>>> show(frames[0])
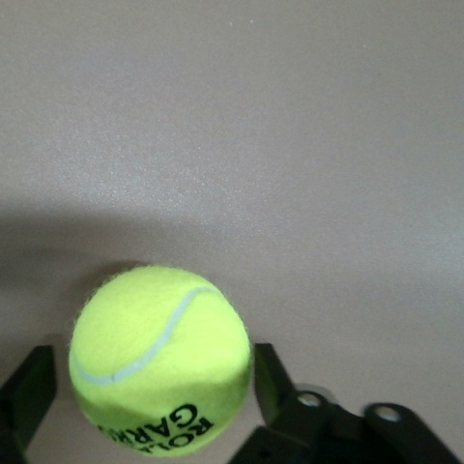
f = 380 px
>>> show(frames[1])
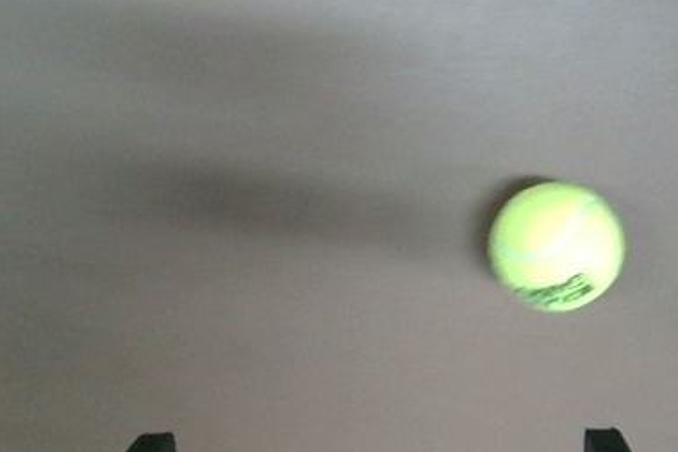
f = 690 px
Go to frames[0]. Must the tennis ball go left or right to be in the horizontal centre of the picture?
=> right
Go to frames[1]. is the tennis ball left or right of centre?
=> right
